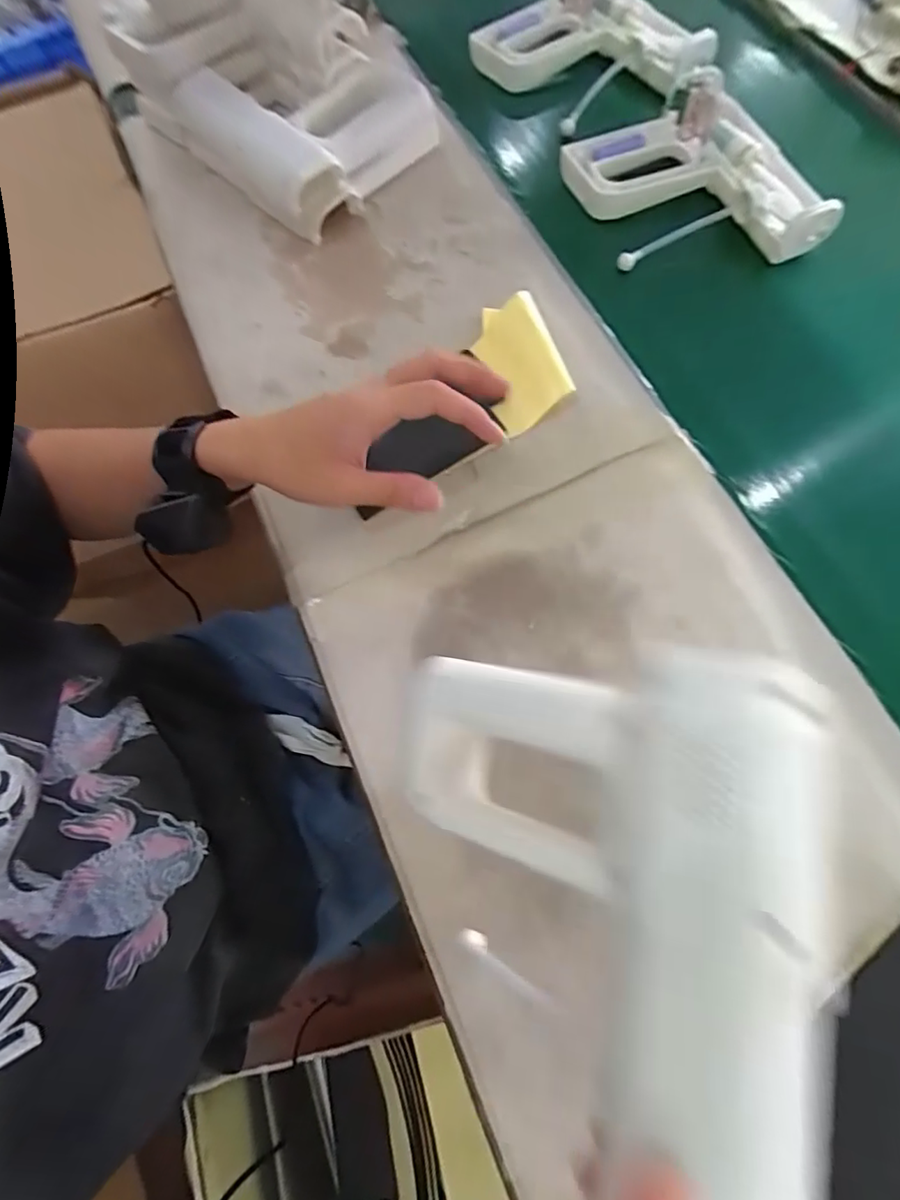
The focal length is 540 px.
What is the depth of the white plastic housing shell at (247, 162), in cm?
54.1
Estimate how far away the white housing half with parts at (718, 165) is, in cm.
51.7
